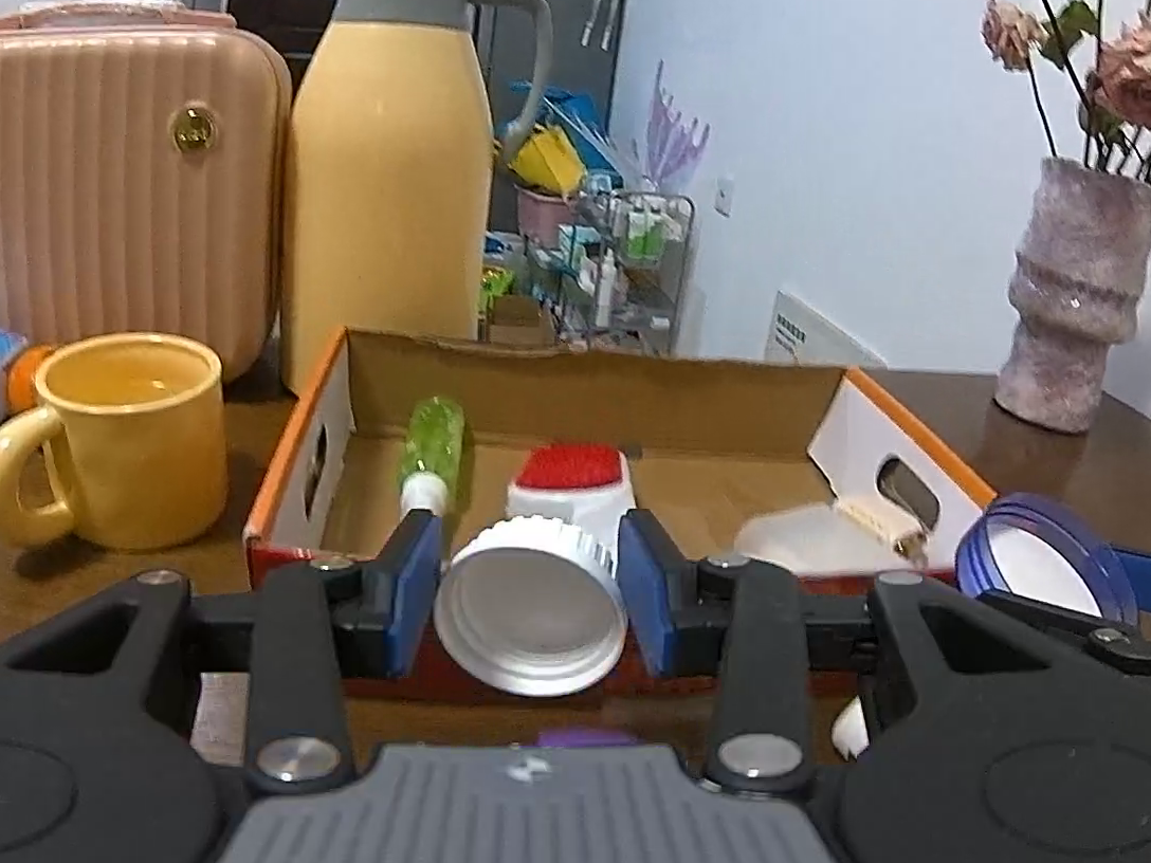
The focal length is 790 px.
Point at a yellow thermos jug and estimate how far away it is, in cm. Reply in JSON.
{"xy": [385, 158], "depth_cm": 46.5}
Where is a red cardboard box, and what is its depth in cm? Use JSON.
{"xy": [894, 412], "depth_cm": 42.8}
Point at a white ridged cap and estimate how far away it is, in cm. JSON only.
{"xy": [531, 608], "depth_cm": 15.3}
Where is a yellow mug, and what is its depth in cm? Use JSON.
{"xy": [134, 438], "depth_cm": 31.5}
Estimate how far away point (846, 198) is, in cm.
139.9
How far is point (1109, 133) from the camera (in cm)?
51.4
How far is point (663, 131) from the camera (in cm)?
239.7
